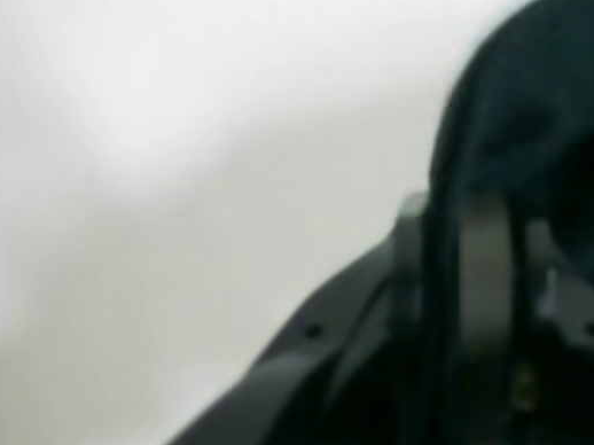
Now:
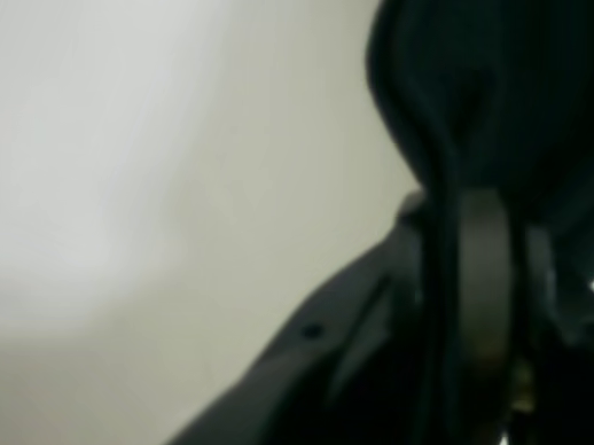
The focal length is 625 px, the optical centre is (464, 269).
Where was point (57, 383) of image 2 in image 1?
out of view
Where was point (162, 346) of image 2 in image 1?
out of view
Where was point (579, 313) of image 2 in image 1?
on the gripper
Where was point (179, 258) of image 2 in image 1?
out of view
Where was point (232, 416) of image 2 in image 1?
on the gripper
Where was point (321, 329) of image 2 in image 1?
on the gripper
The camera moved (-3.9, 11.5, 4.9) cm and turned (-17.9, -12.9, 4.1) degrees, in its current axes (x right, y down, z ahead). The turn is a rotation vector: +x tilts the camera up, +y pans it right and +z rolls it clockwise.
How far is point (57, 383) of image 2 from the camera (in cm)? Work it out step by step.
In image 1: out of view, so can't triangulate
Estimated depth ≈ 25.9 cm
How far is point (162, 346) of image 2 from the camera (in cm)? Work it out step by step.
In image 1: out of view, so can't triangulate
Estimated depth ≈ 23.8 cm
